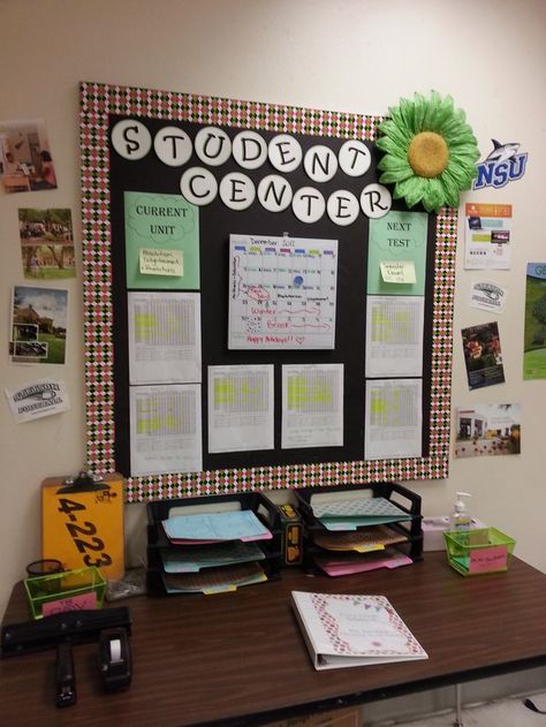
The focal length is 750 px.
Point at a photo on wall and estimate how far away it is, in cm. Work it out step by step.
Pixel: (38, 325)
Endpoints: (37, 363), (39, 288)
Span in the image = √((39 - 37)² + (363 - 288)²) = 75 px
True span ≈ 21.8 cm
Depth = focal length · true span / span in the image = 750 · 21.8 / 75 = 218.0 cm
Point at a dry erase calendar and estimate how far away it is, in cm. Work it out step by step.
Pixel: (282, 293)
Endpoints: (275, 237), (288, 348)
Span in the image = √((288 - 275)² + (348 - 237)²) = 112 px
True span ≈ 34.9 cm
Depth = focal length · true span / span in the image = 750 · 34.9 / 112 = 233.7 cm
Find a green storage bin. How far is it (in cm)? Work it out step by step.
Pixel: (66, 591)
Endpoints: (28, 597), (105, 584)
Span in the image = √((105 - 28)² + (597 - 584)²) = 78 px
True span ≈ 21.2 cm
Depth = focal length · true span / span in the image = 750 · 21.2 / 78 = 203.8 cm
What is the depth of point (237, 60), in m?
2.260
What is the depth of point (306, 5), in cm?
229.6
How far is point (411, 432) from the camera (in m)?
2.507
